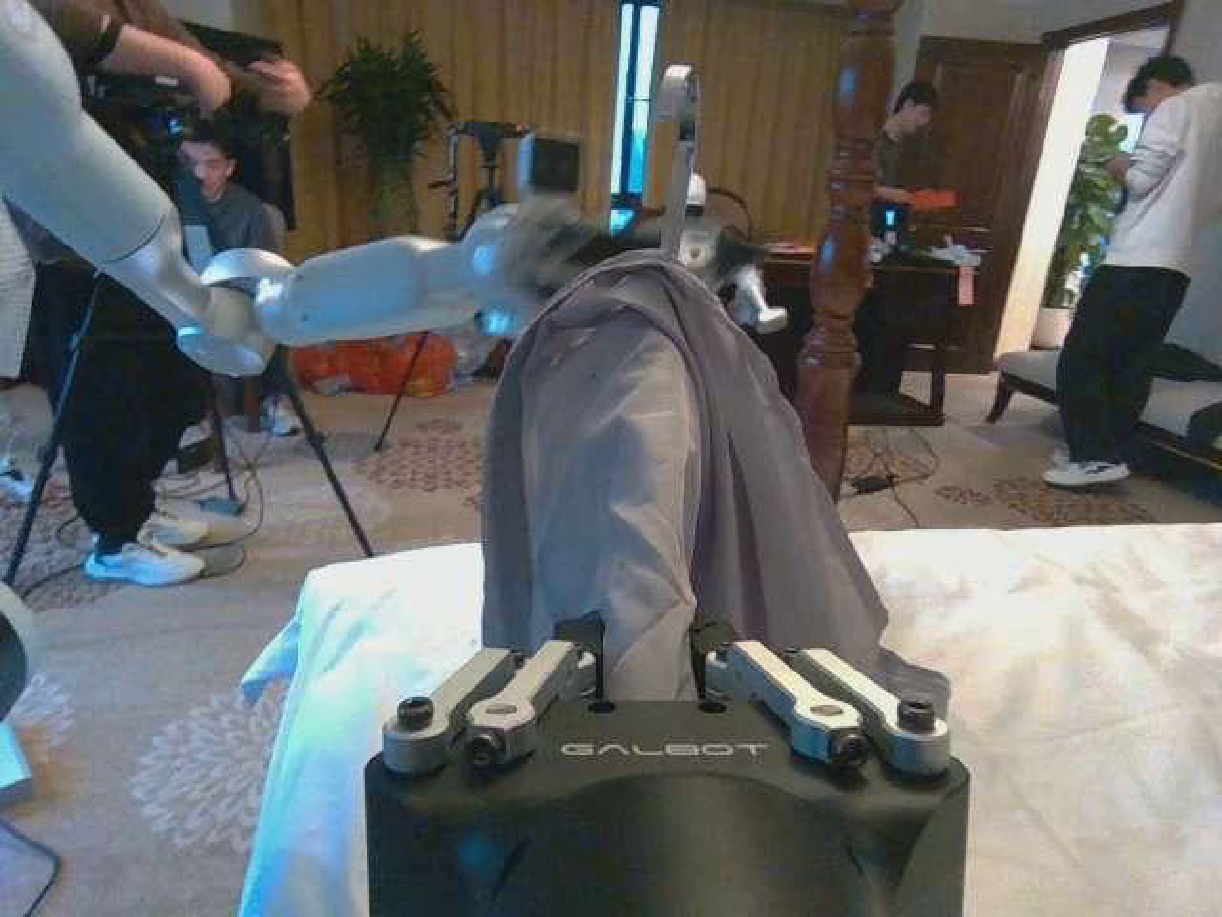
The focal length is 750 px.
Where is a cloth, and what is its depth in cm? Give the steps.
Location: (1127, 310)
Edge pixels: (1075, 461), (1142, 267)
Size in the image = sqrt((1142 - 1075)**2 + (461 - 267)**2) = 205 px
Real size ~ 80.2 cm
Distance = focal length * real size / size in the image = 750 * 80.2 / 205 = 293.4 cm
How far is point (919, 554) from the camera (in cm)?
94.5
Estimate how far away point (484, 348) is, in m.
3.998
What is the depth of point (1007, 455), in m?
3.430
